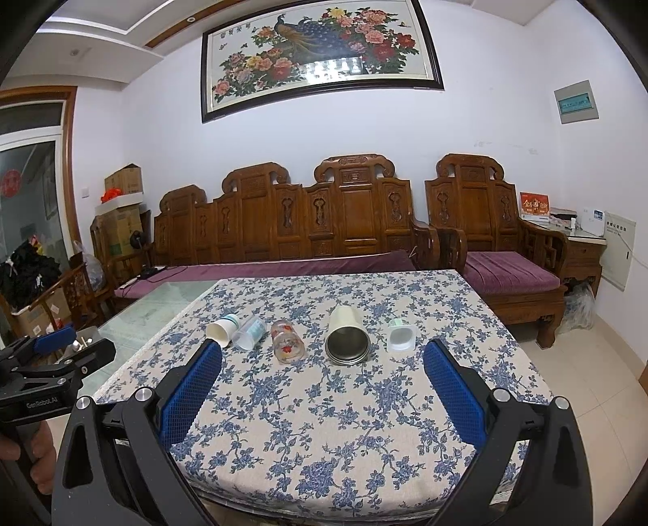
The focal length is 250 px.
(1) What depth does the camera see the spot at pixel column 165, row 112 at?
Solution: The depth is 157.6 cm.
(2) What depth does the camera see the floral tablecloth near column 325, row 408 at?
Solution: The depth is 38.3 cm.
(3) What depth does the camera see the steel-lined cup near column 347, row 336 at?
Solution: The depth is 50.8 cm.
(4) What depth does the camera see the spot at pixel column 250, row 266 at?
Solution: The depth is 156.8 cm.
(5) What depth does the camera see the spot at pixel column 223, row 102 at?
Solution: The depth is 148.8 cm.
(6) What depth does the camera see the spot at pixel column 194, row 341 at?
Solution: The depth is 60.2 cm.
